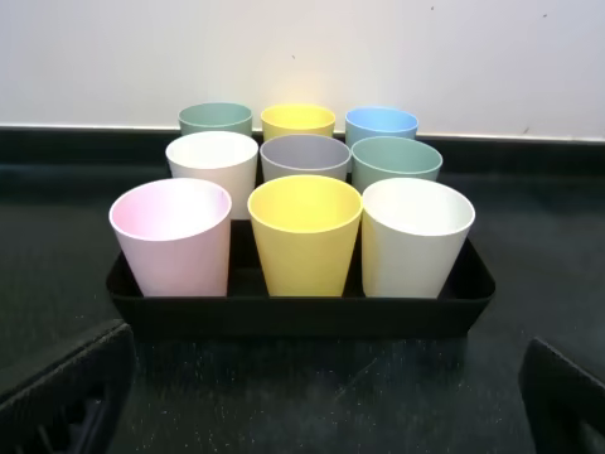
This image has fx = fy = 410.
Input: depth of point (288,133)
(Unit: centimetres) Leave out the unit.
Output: 40
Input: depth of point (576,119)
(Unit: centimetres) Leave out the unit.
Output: 48
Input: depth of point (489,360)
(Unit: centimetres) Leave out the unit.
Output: 28
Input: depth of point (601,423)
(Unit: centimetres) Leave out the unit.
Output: 7
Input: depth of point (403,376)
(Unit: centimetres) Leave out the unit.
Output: 26
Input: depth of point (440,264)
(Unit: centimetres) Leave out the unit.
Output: 27
